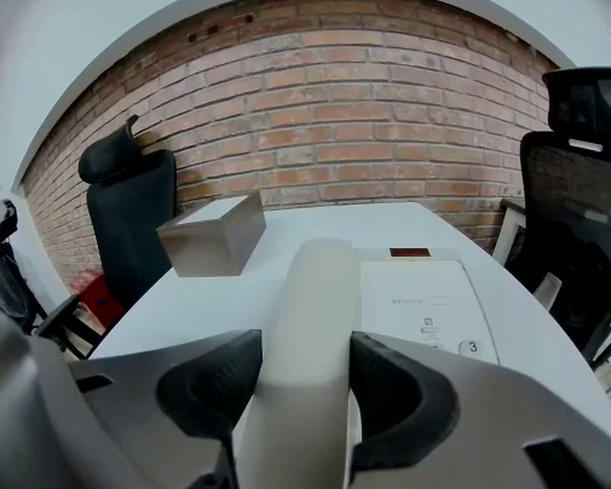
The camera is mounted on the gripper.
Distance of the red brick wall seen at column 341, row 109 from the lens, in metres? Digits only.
0.456
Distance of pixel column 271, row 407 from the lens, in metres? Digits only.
0.072
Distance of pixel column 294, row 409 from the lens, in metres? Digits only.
0.070
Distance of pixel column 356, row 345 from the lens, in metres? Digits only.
0.085
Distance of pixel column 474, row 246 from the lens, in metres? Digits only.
0.278
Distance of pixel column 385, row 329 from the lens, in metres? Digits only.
0.111
